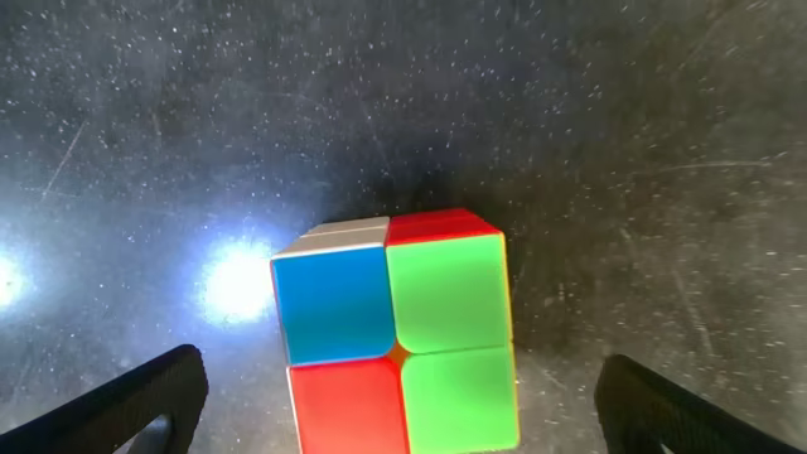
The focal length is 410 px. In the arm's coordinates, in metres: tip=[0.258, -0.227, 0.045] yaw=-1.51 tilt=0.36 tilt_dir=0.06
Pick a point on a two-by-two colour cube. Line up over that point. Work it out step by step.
Two-by-two colour cube: at (394, 339)
Where the gripper would land: (402, 357)
Gap right in the picture ≈ -0.001 m
Gap up in the picture ≈ 0.009 m
Picture right, in the arm's axes = (cos(yaw), sin(yaw)) = (cos(-1.51), sin(-1.51)) = (0.061, -0.998)
Picture up, in the arm's axes = (-sin(yaw), cos(yaw)) = (0.998, 0.061)
Move = gap right * picture right + gap up * picture up = -0.001 * (0.061, -0.998) + 0.009 * (0.998, 0.061) = (0.009, 0.002) m
New position = tip + move = (0.258, -0.227) + (0.009, 0.002) = (0.267, -0.225) m
Distance to move = sqrt(0.009^2 + 0.002^2) = 0.009 m
Lined up before the move (within 0.02 m)? 0.009 < 0.02, so yes
